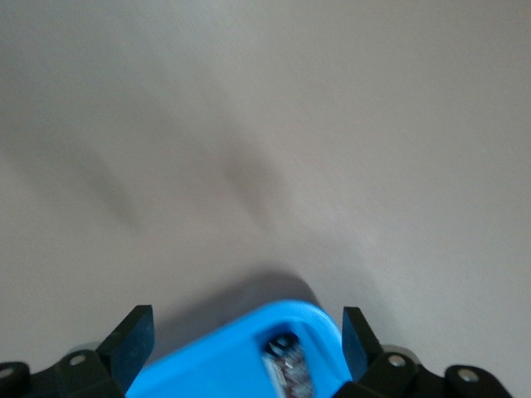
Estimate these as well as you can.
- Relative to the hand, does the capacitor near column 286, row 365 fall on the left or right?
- Hmm, right.
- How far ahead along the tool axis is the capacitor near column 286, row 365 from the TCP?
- That'd be 5.5 centimeters.
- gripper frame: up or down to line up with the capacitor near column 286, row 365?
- Move the gripper down.
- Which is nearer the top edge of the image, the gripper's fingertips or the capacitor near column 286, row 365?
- The gripper's fingertips are nearer the top of the image than the capacitor near column 286, row 365.
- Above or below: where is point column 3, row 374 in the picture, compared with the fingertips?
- Point column 3, row 374 appears below the fingertips in the picture.
